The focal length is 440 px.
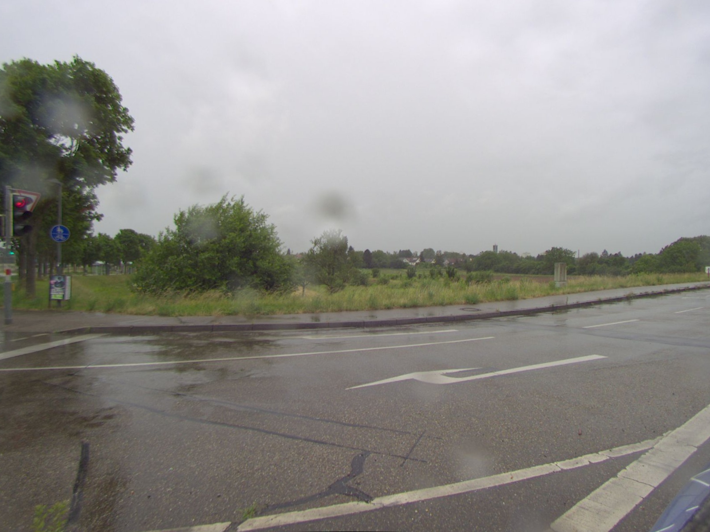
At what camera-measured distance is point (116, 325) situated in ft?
36.4

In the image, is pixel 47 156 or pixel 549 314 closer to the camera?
pixel 549 314

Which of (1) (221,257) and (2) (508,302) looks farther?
(1) (221,257)

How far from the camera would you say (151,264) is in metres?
22.8

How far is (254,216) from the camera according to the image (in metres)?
25.8

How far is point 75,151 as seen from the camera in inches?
637

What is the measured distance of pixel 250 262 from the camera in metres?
21.4

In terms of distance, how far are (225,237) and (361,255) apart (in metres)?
29.0

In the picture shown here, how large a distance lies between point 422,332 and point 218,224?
14.9 meters

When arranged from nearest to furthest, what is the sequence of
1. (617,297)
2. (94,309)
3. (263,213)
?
1. (94,309)
2. (617,297)
3. (263,213)

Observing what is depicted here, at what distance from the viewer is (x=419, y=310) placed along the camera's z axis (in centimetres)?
1444

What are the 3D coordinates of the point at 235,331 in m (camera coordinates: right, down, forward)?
(-3.02, 1.59, 11.10)

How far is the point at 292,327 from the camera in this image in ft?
38.1

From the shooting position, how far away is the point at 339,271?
51764mm

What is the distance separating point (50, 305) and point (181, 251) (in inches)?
283

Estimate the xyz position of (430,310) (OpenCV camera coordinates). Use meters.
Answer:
(2.43, 1.39, 14.28)

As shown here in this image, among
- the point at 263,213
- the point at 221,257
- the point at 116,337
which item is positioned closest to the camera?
the point at 116,337

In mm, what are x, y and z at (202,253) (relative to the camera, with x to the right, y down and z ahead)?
(-6931, -529, 19947)

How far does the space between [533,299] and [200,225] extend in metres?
15.7

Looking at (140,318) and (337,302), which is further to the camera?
(337,302)

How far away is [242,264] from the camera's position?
21.8 meters

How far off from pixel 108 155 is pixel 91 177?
1978 mm

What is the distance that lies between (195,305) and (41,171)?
37.7ft
